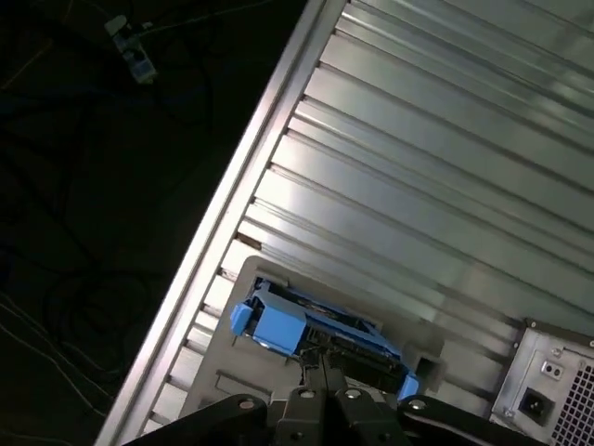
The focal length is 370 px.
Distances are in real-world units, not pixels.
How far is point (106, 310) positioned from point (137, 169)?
1.538 feet

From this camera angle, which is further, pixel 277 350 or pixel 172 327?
pixel 172 327

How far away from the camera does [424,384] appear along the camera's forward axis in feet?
1.113

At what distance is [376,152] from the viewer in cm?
38.3

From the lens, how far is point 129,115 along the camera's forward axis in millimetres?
1196

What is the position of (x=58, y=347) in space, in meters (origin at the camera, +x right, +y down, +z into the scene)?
(-0.773, 0.391, 1.179)

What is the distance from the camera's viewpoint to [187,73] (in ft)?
3.983

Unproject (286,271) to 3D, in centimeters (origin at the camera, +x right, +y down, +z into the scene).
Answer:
(-1.1, 4.4, 36.9)

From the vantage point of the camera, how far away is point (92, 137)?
1184 mm

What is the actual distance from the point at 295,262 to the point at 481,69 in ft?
0.941

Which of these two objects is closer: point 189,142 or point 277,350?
point 277,350

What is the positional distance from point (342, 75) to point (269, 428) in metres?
0.360

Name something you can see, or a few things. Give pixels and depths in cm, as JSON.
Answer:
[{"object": "disk", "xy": [316, 327], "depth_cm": 22.2}, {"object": "grey holder", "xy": [222, 375], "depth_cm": 35.2}, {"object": "counter", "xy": [419, 139], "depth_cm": 38.5}]

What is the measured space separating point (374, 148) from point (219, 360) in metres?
0.266

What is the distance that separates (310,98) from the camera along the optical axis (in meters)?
0.385

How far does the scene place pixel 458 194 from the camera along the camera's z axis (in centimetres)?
38.3

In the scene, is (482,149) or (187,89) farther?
(187,89)

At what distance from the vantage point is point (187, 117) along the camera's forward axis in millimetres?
1209
